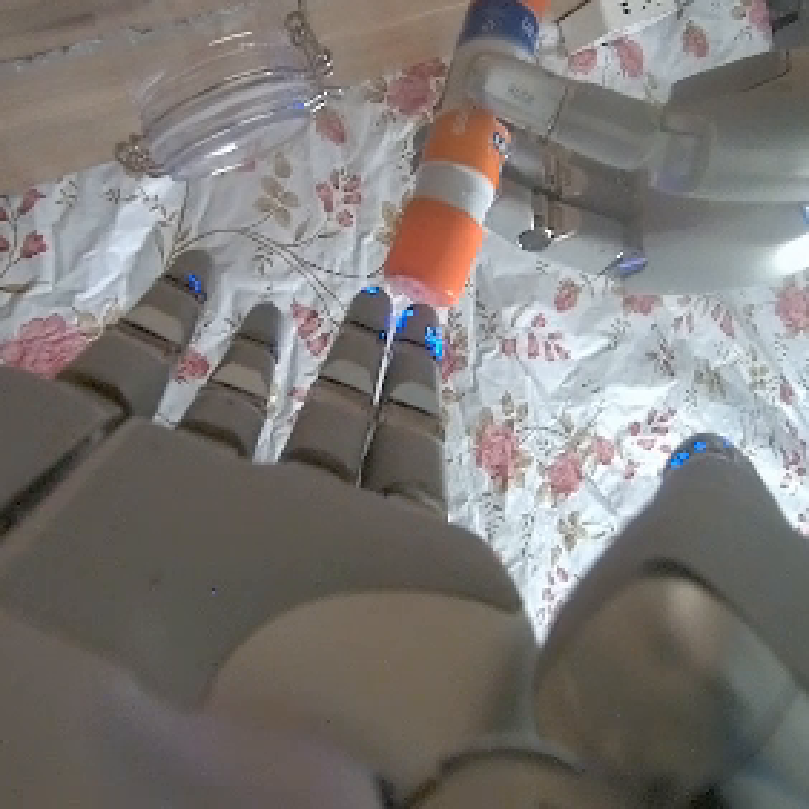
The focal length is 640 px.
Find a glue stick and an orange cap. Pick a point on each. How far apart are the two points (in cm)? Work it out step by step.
Glue stick: at (466, 147), depth ~ 18.0 cm
Orange cap: at (434, 248), depth ~ 16.8 cm
Difference across the image ~ 2.9 cm
Depth difference = 18.0 - 16.8 = 1.2 cm
Total distance = sqrt(difference across the image**2 + depth difference**2) = sqrt(2.9**2 + 1.2**2) = 3.1 cm
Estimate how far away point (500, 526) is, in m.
0.712
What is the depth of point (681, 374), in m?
0.828
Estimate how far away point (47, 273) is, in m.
0.567
